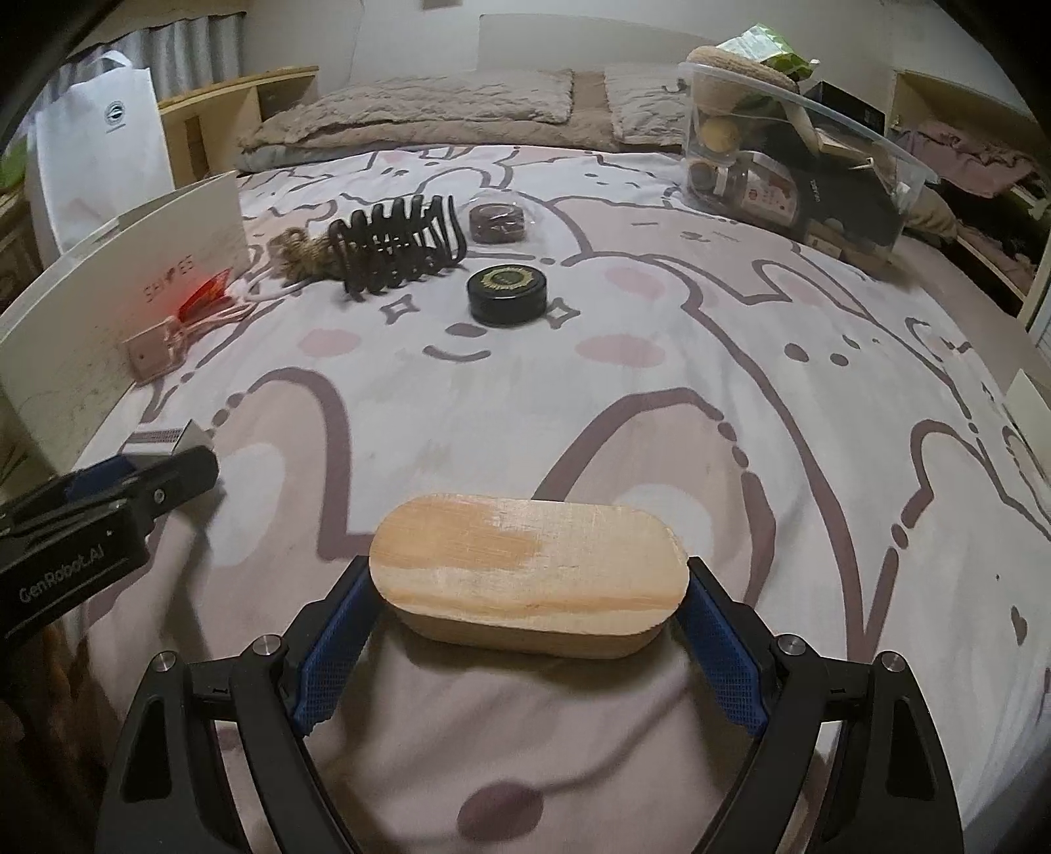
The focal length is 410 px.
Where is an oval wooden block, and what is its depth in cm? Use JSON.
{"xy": [498, 573], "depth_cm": 9.9}
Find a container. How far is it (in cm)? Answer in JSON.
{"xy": [772, 158], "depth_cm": 34.0}
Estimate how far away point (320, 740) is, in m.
0.085
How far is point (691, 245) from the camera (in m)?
0.334
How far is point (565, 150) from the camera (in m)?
0.573
